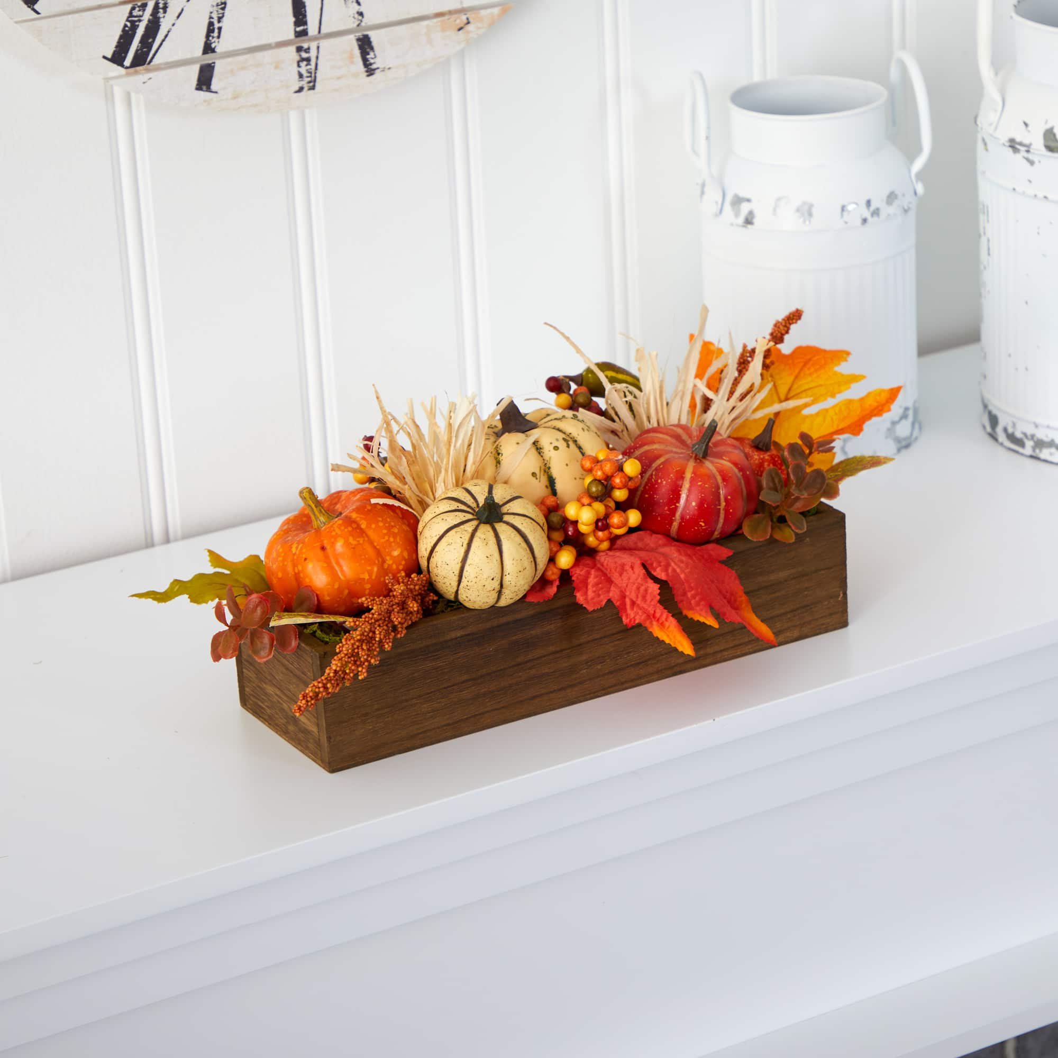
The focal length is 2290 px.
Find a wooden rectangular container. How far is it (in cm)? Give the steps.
Pixel: (537, 655)
Opposite edges: (258, 718), (842, 578)
Span in pixels = sqrt((842 - 258)^2 + (718 - 578)^2) = 601 px
Real span ≈ 26.5 cm
Distance = focal length * real span / span in pixels = 2290 * 26.5 / 601 = 101.0 cm
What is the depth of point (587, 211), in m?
1.306
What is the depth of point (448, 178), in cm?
126.3
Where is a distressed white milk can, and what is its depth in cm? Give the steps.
Pixel: (818, 226)
Opposite edges: (773, 80), (884, 452)
Span in pixels = sqrt((884 - 773)^2 + (452 - 80)^2) = 388 px
Real span ≈ 21.0 cm
Distance = focal length * real span / span in pixels = 2290 * 21.0 / 388 = 123.9 cm
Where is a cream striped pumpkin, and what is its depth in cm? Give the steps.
Pixel: (482, 545)
Opposite edges: (419, 529), (546, 559)
Span in pixels = sqrt((546 - 419)^2 + (559 - 529)^2) = 130 px
Real span ≈ 5.6 cm
Distance = focal length * real span / span in pixels = 2290 * 5.6 / 130 = 98.6 cm
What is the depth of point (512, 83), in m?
1.256
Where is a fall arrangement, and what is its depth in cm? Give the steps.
Pixel: (544, 531)
Opposite edges: (216, 658), (898, 388)
Span in pixels = sqrt((898 - 216)^2 + (658 - 388)^2) = 734 px
Real span ≈ 32.5 cm
Distance = focal length * real span / span in pixels = 2290 * 32.5 / 734 = 101.4 cm
